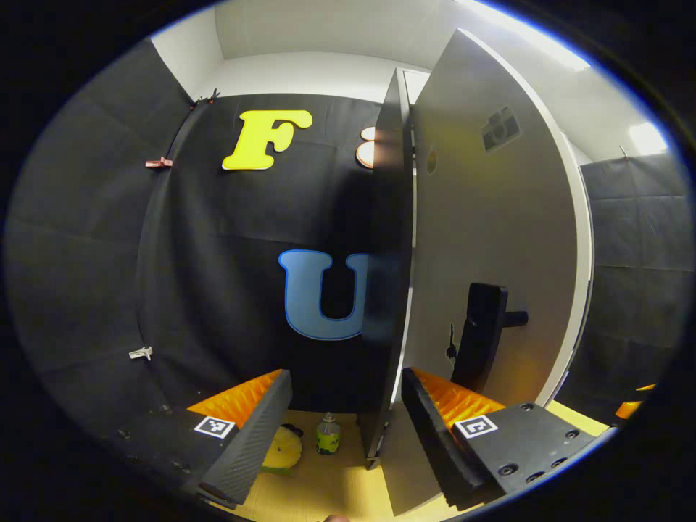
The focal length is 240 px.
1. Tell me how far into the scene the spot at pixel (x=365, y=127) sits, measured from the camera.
~75.6 cm
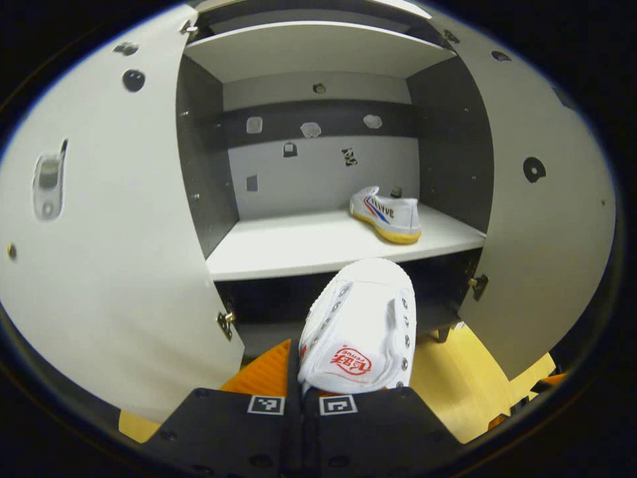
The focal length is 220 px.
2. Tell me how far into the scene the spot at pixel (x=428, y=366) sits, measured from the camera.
~35.7 cm
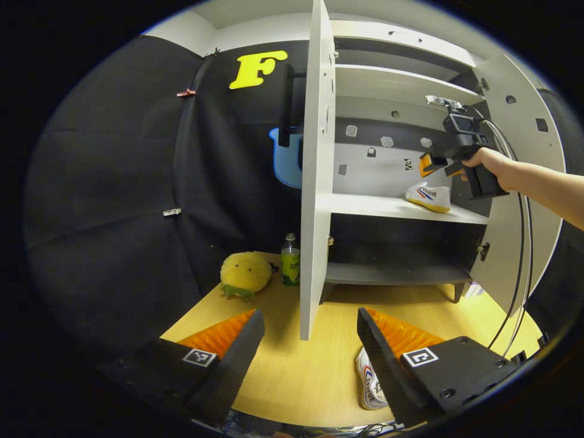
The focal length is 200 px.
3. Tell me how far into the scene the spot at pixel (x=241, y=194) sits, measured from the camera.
~85.9 cm
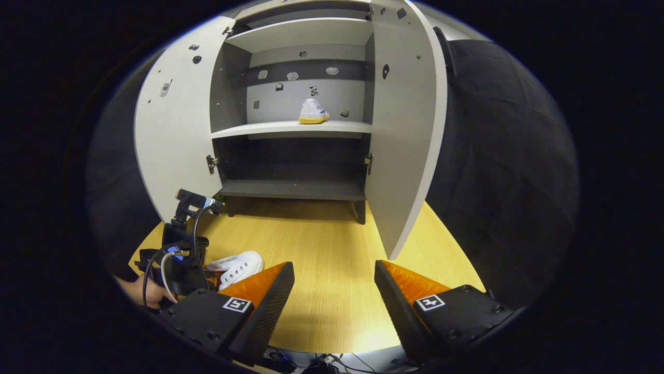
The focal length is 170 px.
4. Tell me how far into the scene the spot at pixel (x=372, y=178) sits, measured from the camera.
~38.9 cm
